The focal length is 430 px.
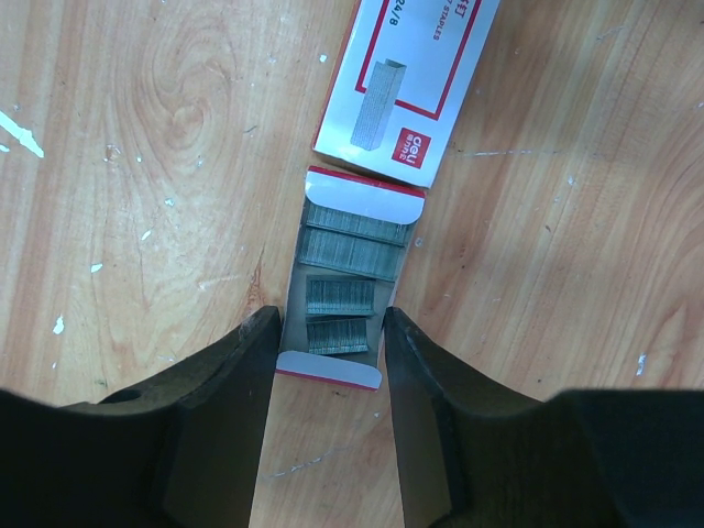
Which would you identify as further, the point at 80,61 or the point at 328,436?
the point at 328,436

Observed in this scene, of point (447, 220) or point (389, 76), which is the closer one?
point (389, 76)

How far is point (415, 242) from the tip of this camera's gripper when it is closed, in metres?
0.039

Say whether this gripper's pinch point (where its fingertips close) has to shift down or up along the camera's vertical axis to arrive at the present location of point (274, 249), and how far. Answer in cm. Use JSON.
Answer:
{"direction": "up", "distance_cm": 2.4}

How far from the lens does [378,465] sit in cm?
17.2

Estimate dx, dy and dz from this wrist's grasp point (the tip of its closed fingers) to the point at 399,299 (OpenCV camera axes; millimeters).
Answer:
(25, -6, 6)

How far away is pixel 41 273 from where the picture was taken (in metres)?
0.145

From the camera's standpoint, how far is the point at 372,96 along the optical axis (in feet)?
0.413

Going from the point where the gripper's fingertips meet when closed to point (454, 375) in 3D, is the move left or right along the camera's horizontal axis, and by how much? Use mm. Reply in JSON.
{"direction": "right", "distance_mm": 28}

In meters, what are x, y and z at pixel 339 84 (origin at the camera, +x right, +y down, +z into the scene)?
(-0.003, -0.052, 0.125)

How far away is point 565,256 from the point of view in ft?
0.507

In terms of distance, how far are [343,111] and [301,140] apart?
0.064 ft

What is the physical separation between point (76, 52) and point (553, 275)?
0.175m

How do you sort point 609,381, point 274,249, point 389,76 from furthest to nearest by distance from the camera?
point 609,381
point 274,249
point 389,76

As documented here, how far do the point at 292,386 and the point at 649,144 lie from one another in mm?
153

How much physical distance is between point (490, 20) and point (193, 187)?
105mm

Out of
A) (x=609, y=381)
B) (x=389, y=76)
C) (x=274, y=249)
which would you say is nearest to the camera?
(x=389, y=76)

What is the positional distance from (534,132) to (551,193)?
22mm

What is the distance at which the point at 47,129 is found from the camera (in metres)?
0.134

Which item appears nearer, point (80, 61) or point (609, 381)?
point (80, 61)

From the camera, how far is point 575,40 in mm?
137

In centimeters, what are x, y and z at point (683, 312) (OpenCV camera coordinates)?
(12.9, 2.0, 16.2)

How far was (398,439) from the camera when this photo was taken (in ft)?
0.367

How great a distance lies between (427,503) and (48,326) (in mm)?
143

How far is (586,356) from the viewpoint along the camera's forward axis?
6.49 inches

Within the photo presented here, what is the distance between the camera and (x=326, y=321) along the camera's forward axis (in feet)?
0.482

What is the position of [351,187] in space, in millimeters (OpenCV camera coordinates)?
(1, -23, 133)
